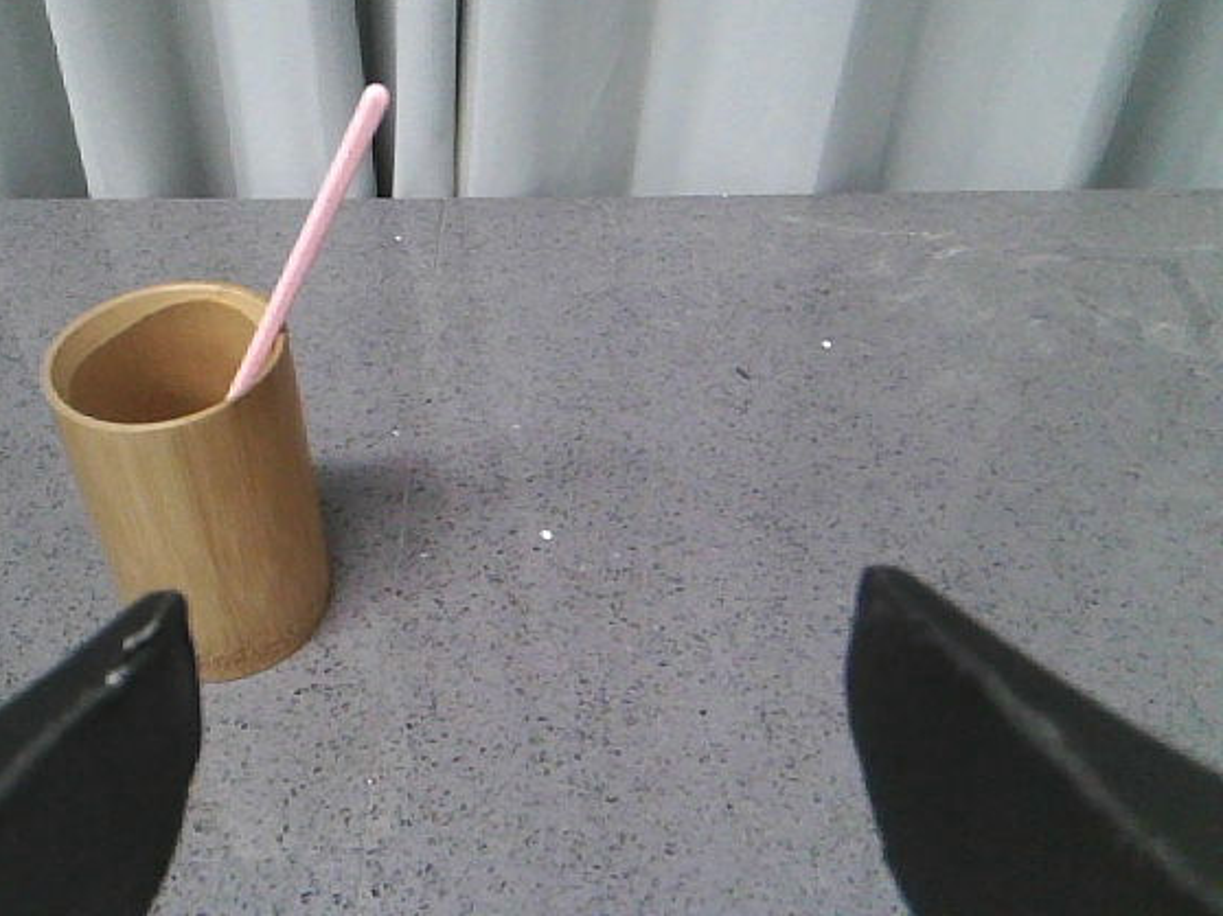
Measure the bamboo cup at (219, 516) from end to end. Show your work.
Real span ≈ 14.8 cm
Edge pixels: (139, 289), (271, 663)
Span in the image = √((271 - 139)² + (663 - 289)²) = 397 px
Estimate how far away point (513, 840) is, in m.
0.36
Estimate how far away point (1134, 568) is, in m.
0.45
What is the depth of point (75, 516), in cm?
48.0
